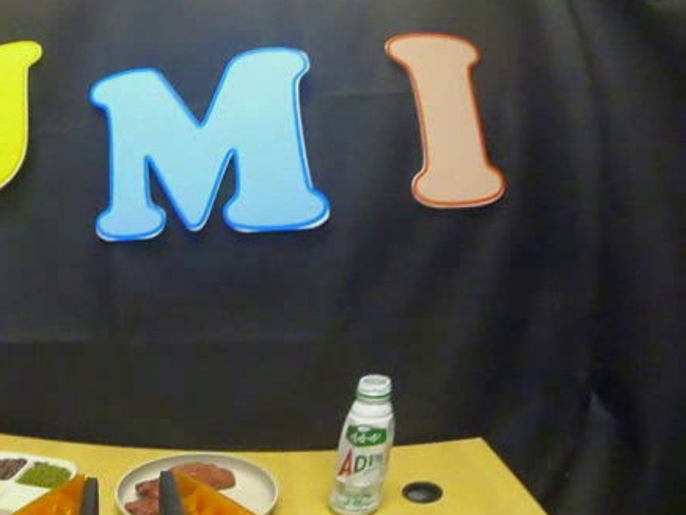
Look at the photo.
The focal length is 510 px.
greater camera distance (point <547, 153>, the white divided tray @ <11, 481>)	point <547, 153>
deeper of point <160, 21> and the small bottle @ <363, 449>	point <160, 21>
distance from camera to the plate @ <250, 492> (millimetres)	577
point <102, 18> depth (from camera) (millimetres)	680
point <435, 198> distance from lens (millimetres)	765
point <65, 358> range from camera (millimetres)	682
